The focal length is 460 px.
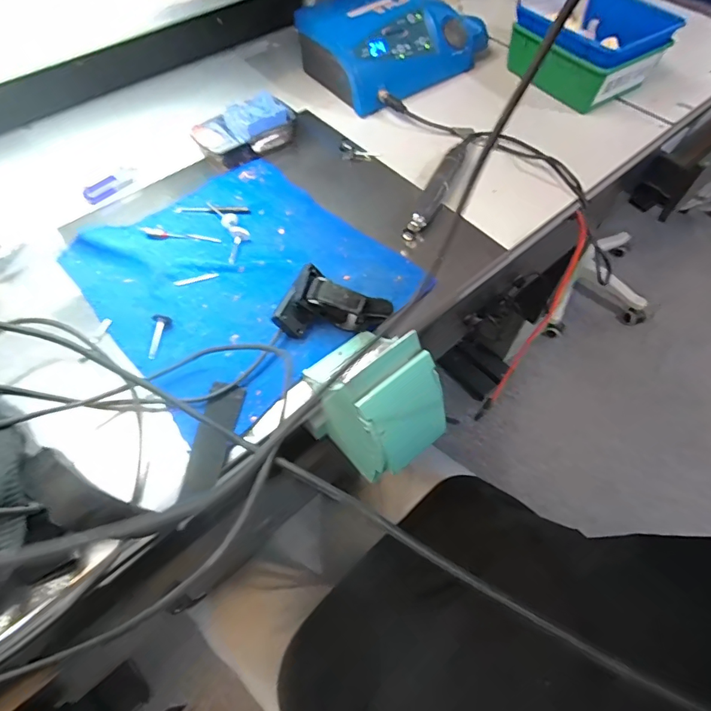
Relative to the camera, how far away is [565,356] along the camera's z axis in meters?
1.409

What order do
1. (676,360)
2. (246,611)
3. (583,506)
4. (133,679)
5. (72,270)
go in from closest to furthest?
(72,270) < (246,611) < (133,679) < (583,506) < (676,360)

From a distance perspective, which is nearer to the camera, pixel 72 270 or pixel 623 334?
pixel 72 270

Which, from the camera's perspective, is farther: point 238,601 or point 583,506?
point 583,506

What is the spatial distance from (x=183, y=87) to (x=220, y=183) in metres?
0.280

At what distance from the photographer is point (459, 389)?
1333 mm

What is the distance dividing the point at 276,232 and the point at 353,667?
1.533ft

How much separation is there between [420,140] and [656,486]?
3.644 ft

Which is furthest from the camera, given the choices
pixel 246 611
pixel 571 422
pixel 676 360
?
pixel 676 360

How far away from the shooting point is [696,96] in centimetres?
68.5

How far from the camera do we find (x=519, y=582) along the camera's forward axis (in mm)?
529

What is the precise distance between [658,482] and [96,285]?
135.6 cm

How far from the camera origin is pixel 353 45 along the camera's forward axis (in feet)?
1.990

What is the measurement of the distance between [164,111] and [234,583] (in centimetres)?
67.3

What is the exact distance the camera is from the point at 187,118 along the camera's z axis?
663 mm

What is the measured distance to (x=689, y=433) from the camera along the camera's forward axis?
52.65 inches

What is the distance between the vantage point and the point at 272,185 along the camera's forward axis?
1.799 feet

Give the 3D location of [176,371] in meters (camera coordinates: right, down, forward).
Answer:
(-0.163, 0.015, 0.417)

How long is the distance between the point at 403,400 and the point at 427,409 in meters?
0.026

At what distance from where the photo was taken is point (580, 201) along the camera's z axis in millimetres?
558

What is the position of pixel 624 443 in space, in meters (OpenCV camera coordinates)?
(0.750, 0.246, 1.271)

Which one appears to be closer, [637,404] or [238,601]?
[238,601]

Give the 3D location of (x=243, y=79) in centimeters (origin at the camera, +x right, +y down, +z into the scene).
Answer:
(-17.3, -42.8, 70.6)
